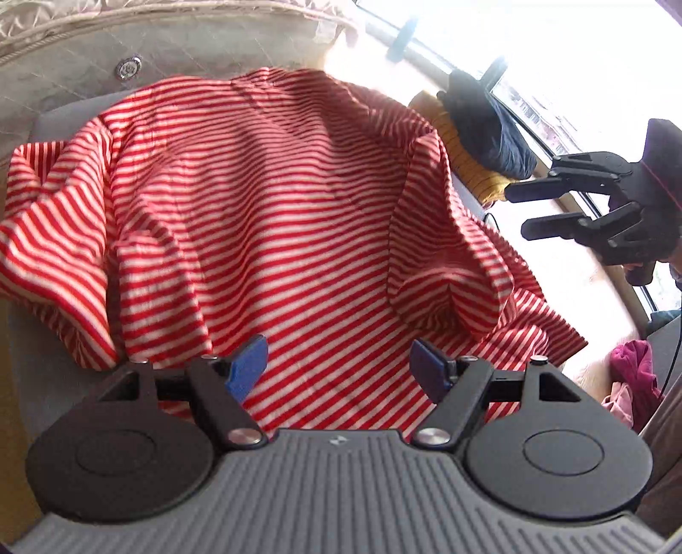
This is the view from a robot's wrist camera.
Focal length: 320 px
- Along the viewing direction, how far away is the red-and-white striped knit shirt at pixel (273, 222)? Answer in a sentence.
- Looking through the camera, the red-and-white striped knit shirt at pixel (273, 222) is about 23.9 cm away.
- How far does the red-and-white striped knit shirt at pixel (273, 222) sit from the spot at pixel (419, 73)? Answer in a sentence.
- The spot at pixel (419, 73) and the red-and-white striped knit shirt at pixel (273, 222) are 115.8 cm apart.
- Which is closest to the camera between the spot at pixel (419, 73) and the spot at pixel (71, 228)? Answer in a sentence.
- Of the spot at pixel (419, 73) and the spot at pixel (71, 228), the one in front from the camera's view is the spot at pixel (71, 228).
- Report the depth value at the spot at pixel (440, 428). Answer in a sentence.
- The spot at pixel (440, 428) has a depth from the camera of 6.2 cm.
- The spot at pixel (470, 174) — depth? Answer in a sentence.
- From where the picture was taken, the spot at pixel (470, 174) is about 48.3 cm away.
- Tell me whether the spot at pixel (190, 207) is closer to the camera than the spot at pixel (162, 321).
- no
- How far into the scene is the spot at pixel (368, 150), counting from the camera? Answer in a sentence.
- The photo places the spot at pixel (368, 150) at a depth of 35.9 cm.
